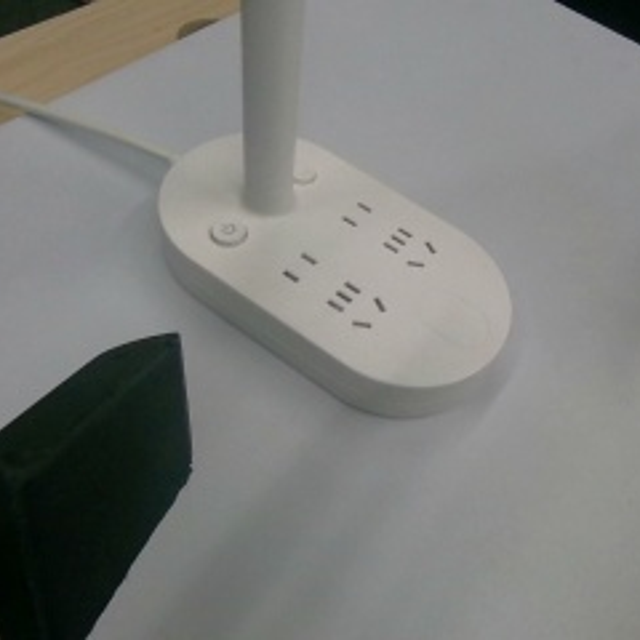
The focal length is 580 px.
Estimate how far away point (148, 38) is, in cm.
41.1
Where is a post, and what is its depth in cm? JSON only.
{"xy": [273, 102], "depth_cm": 22.1}
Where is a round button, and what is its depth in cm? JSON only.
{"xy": [225, 233], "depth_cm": 25.8}
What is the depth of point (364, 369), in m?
0.235
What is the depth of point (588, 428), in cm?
27.4
